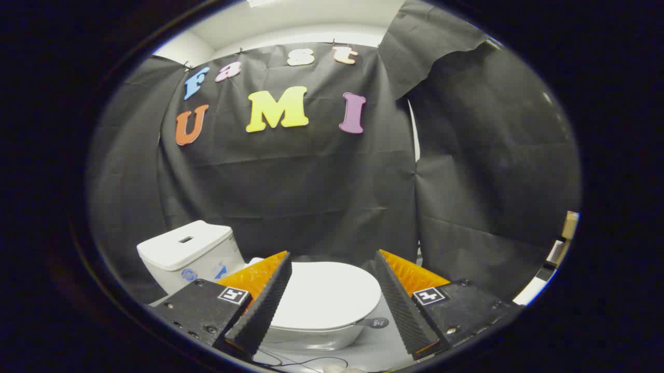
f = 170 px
<question>The black booth wall at (x=311, y=191) — depth?
[A] 16.9 inches [B] 10.8 inches [C] 26.4 inches [D] 41.2 inches</question>
<answer>[D]</answer>
<question>Can you see whether the spot at (x=433, y=169) or the toilet lid at (x=324, y=292) is farther from the camera?
[A] the toilet lid at (x=324, y=292) [B] the spot at (x=433, y=169)</question>
<answer>[B]</answer>
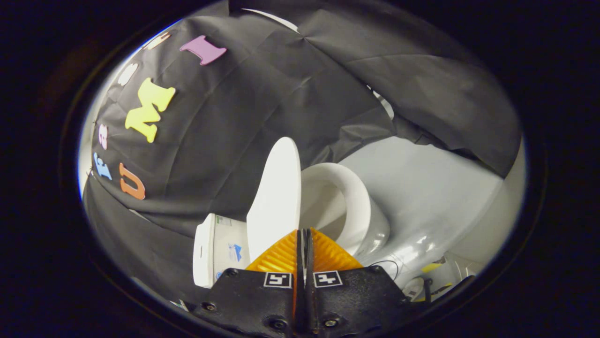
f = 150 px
<question>The spot at (x=346, y=81) — depth?
[A] 26.5 inches [B] 41.4 inches [C] 64.7 inches</question>
<answer>[A]</answer>
<question>Can you see whether the spot at (x=210, y=269) or the spot at (x=408, y=138) is farther from the camera?
[A] the spot at (x=408, y=138) [B] the spot at (x=210, y=269)</question>
<answer>[A]</answer>
